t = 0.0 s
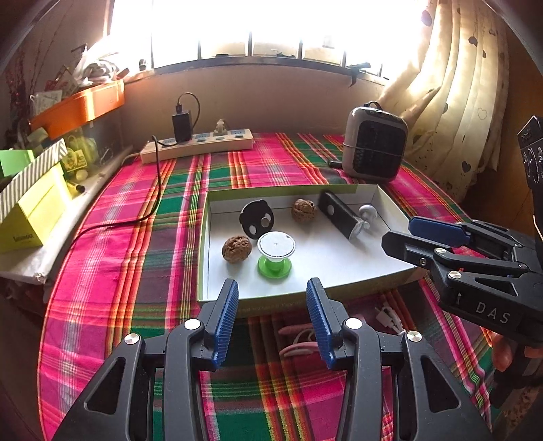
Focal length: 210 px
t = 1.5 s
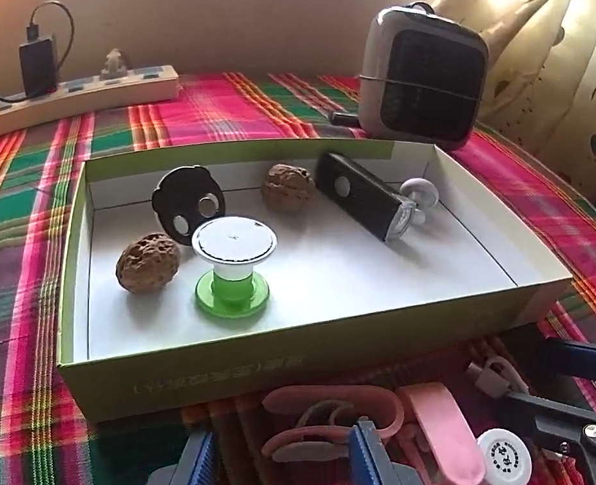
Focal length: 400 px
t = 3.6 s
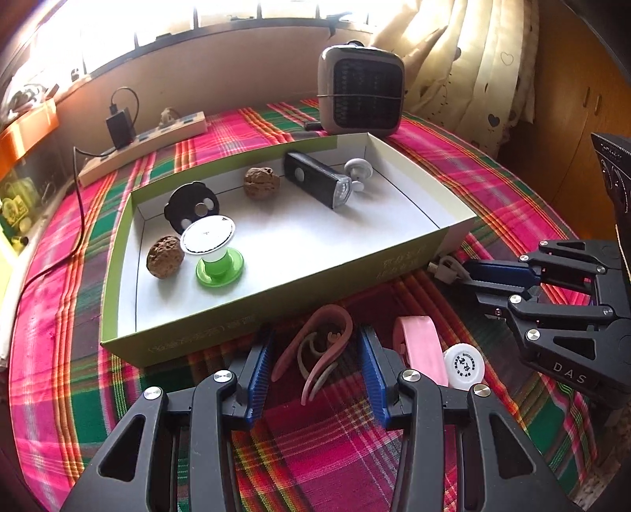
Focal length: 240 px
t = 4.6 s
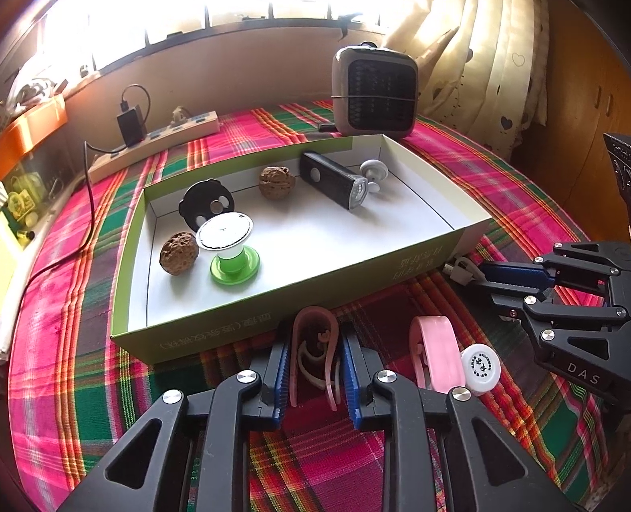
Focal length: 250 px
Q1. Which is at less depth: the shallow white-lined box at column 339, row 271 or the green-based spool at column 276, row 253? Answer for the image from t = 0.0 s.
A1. The green-based spool

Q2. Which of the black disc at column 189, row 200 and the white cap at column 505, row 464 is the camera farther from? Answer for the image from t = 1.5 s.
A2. The black disc

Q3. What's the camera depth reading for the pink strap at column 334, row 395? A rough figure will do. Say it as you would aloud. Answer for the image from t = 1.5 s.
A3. Fourteen centimetres

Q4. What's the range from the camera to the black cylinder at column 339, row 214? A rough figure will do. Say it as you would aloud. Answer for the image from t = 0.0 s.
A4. Twenty-five centimetres

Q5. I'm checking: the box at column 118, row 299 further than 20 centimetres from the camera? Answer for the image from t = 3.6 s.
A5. No

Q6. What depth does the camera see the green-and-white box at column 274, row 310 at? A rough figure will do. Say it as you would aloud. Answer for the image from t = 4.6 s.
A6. Eleven centimetres

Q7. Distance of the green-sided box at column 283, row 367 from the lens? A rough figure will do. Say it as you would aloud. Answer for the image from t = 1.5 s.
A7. Fourteen centimetres

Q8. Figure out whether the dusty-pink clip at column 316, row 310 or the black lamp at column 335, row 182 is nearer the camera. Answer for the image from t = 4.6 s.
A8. The dusty-pink clip

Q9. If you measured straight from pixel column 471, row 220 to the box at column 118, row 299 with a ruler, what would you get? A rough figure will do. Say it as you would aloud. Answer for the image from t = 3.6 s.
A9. Twenty-three centimetres

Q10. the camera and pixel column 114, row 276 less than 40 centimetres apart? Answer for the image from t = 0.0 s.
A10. Yes

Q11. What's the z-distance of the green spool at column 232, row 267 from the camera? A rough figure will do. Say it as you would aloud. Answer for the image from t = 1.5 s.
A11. Fifteen centimetres

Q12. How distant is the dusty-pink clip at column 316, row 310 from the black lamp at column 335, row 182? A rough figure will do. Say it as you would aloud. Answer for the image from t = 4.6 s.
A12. Eleven centimetres

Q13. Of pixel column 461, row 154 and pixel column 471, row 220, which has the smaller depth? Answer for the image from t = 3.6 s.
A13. Pixel column 471, row 220

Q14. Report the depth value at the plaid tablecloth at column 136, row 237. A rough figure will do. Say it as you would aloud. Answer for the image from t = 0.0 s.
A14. Twenty-three centimetres

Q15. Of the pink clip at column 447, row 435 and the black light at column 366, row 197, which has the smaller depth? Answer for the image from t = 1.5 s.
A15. The pink clip

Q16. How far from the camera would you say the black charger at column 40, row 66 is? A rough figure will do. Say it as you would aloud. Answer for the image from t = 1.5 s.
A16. Thirty-four centimetres

